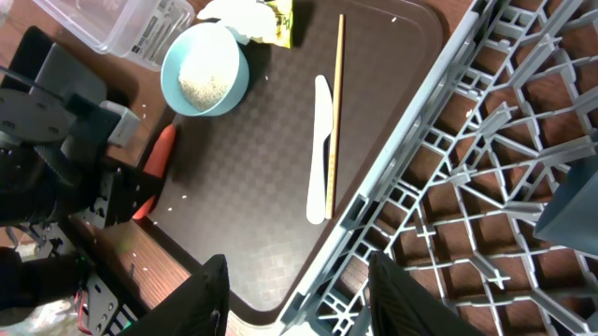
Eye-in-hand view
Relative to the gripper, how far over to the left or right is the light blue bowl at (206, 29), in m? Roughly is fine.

left by 0.11 m

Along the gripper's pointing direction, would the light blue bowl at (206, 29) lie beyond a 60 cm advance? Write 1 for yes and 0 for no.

0

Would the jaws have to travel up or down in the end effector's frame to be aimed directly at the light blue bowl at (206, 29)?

up

